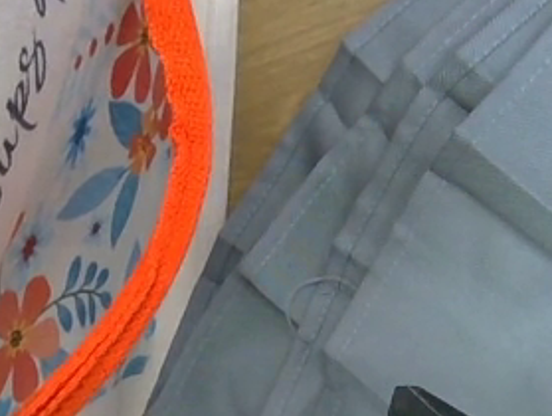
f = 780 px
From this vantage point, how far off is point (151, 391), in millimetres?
345 mm

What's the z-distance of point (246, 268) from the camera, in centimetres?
30.4 cm

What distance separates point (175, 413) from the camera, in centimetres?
32.2 cm

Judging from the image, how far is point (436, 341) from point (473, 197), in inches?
2.0 in

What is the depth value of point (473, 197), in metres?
0.262 m

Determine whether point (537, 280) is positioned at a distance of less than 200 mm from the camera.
no

